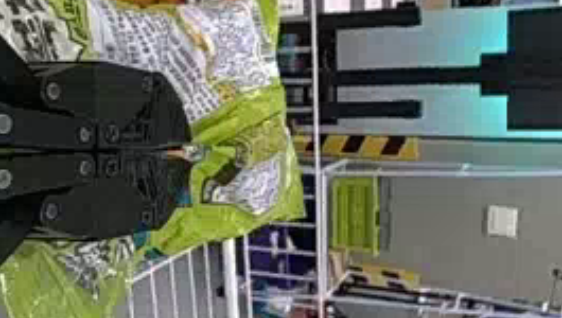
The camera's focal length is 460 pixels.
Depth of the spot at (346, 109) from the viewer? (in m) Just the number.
1.61

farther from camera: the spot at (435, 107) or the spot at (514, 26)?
spot at (435, 107)

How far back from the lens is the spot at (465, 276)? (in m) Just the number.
1.98

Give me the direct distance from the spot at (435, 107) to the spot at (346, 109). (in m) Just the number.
0.59

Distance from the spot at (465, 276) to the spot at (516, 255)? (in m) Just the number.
0.25

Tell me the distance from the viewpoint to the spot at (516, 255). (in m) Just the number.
1.86

